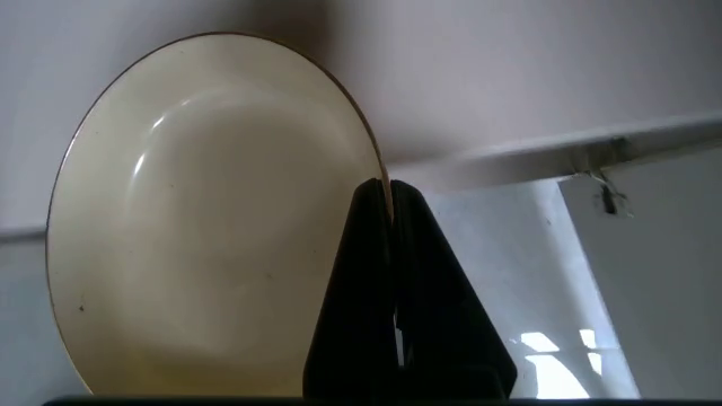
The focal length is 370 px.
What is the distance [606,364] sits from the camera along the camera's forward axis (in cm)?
50.0

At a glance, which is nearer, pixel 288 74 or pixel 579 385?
pixel 288 74

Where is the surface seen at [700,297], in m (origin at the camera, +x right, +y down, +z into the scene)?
(0.211, 0.060, 0.230)

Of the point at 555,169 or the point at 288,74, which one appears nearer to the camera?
the point at 288,74

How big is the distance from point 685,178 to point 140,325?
0.282 metres

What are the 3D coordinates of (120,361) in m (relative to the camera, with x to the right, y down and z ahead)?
(-0.089, 0.060, 0.137)

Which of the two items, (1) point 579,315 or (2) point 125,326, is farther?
(1) point 579,315

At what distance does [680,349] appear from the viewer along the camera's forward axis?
0.277 meters

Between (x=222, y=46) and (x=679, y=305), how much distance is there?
324 mm

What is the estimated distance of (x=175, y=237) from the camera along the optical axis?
156mm

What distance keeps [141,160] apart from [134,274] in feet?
0.156

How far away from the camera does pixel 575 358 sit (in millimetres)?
510

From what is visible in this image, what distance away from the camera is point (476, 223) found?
545 millimetres

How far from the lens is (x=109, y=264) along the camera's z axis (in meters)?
0.149

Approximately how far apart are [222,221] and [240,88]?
0.055 metres

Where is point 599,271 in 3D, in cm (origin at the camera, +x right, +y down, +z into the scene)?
(25.1, 7.3, 38.7)

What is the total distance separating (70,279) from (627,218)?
351 millimetres

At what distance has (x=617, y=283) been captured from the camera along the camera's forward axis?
0.353m

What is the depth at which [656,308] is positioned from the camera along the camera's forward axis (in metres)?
0.294

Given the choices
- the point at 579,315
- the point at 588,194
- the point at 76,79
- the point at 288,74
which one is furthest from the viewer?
the point at 579,315

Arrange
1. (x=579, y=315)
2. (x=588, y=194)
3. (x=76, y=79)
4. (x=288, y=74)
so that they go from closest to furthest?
(x=288, y=74) < (x=76, y=79) < (x=588, y=194) < (x=579, y=315)

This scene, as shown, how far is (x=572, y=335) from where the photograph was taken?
20.15 inches
